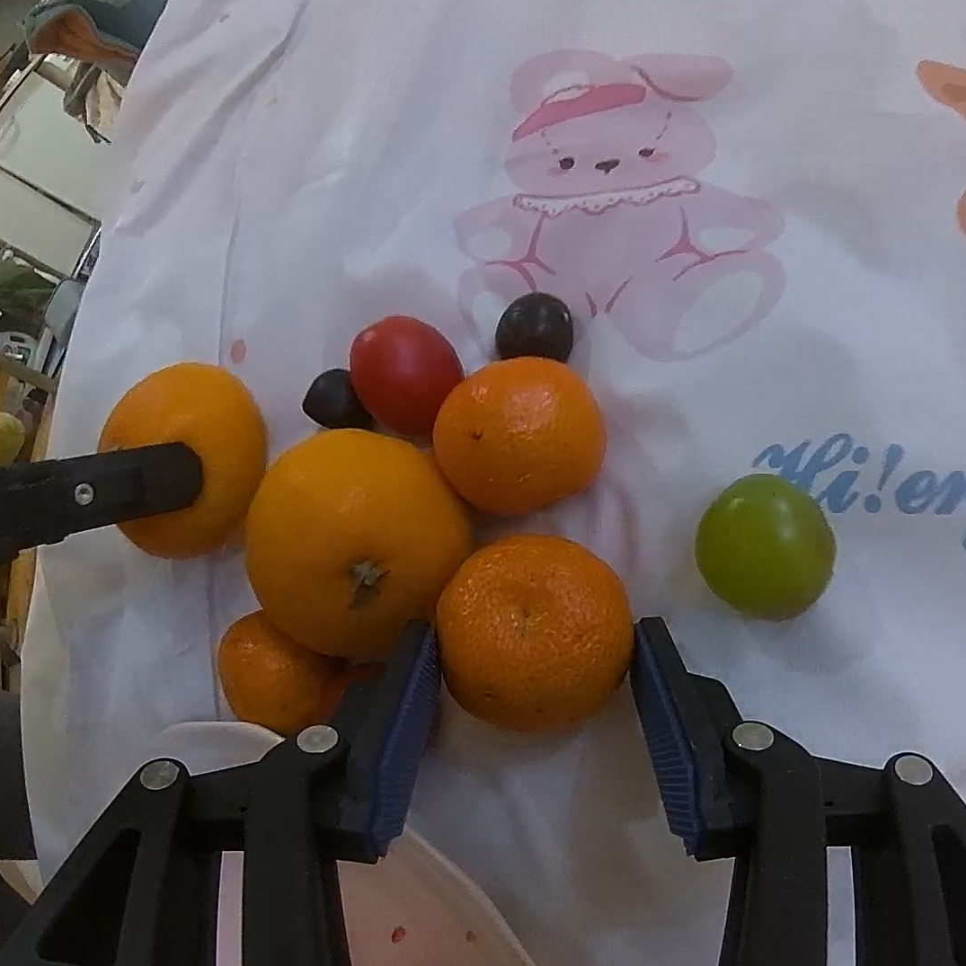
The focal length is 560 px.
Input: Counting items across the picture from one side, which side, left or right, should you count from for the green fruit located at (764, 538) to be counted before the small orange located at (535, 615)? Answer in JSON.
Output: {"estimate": "right"}
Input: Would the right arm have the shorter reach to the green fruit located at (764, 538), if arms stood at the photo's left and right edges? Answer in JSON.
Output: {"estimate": "yes"}
